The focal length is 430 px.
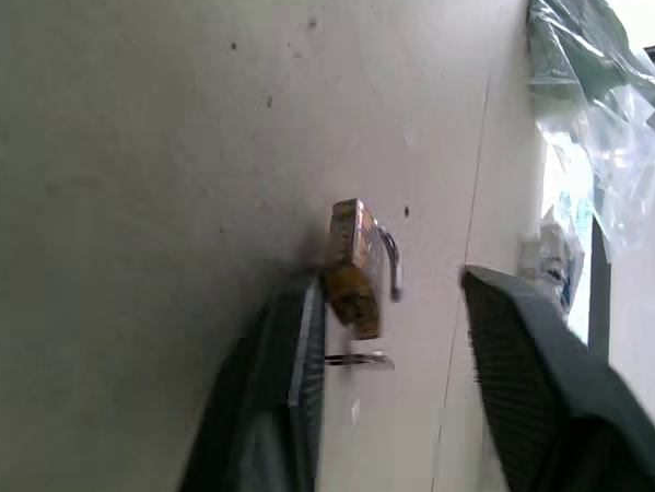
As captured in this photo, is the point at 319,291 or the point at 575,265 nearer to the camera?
the point at 319,291

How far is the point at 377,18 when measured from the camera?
0.461 ft

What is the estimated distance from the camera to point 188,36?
0.08 m

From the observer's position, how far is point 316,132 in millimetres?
113

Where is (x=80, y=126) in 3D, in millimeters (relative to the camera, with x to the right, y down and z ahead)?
(-35, -17, 60)

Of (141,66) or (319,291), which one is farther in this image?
(319,291)

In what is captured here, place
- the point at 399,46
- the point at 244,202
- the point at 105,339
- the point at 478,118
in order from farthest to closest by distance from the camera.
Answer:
1. the point at 478,118
2. the point at 399,46
3. the point at 244,202
4. the point at 105,339

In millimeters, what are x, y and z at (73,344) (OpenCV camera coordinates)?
(-36, 14, 60)

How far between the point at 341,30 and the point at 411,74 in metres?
0.06

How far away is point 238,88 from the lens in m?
0.09

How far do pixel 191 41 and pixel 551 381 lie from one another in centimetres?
8.1

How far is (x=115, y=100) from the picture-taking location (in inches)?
2.55

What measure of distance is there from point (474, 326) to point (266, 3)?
0.09 metres

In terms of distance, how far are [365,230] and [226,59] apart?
0.05 m

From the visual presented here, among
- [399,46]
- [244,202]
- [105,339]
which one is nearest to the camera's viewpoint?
[105,339]

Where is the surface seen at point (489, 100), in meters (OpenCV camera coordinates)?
(0.110, -0.099, 0.294)

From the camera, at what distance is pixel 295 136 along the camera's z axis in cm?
10.6

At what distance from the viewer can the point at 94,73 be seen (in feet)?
0.20

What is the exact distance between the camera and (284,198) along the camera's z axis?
10.2 centimetres

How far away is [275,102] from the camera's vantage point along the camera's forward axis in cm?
9.9

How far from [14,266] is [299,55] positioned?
0.259 ft

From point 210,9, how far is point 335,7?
0.05 metres

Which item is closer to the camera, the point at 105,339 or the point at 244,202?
the point at 105,339
